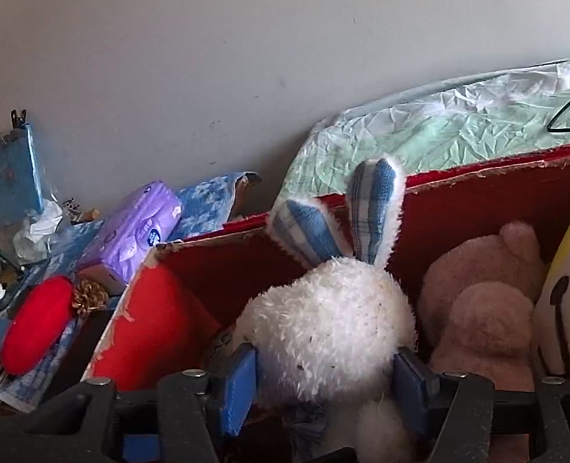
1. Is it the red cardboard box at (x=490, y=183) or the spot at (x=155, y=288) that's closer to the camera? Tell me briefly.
The red cardboard box at (x=490, y=183) sits closer.
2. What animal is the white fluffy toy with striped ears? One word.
Rabbit
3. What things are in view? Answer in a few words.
Plush toys, red box, purple package, green crinkled sheet, gripper
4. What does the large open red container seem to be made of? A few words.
Cardboard
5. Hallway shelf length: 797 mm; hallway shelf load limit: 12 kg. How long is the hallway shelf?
The hallway shelf is 797 mm long.
